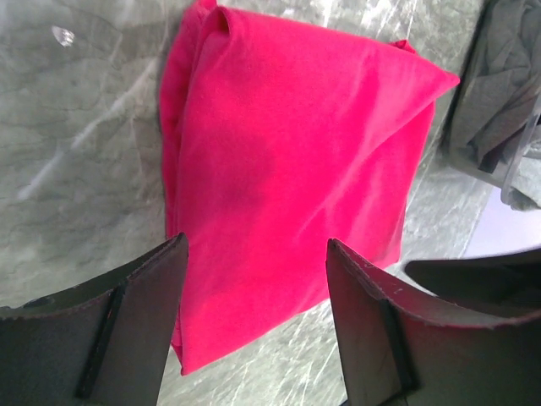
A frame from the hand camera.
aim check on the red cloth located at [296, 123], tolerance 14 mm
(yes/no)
no
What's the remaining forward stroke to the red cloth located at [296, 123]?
2.5 in
